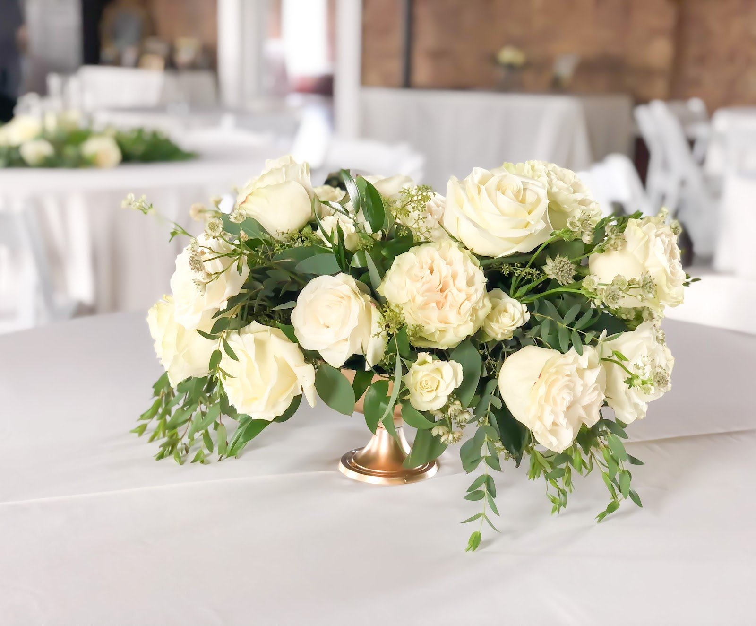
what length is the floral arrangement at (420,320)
around 46.3 centimeters
